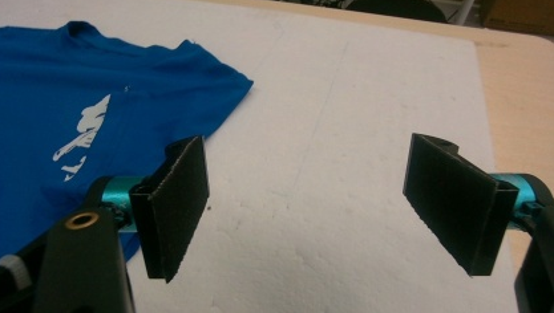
**Let me know the depth of the shirt at (61, 96). (Unit: centimetres) No need to be exact. Tell me briefly.**
About 25 cm.

**What's the depth of the spot at pixel (362, 190) in this frame? (Unit: centimetres) No need to be exact. Tell me briefly.**
Roughly 18 cm.

**How far away does the spot at pixel (448, 94) sit from the point where this was shot? (Unit: centimetres) No need to be exact. Tell me briefly.**
Approximately 24 cm.

